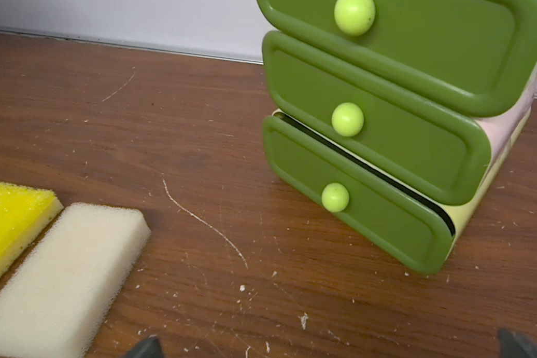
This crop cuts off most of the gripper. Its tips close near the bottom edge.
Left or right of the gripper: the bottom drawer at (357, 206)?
Right

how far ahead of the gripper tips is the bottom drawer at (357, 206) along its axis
190 mm

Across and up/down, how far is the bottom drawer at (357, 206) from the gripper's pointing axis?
33 mm to the right, 84 mm down

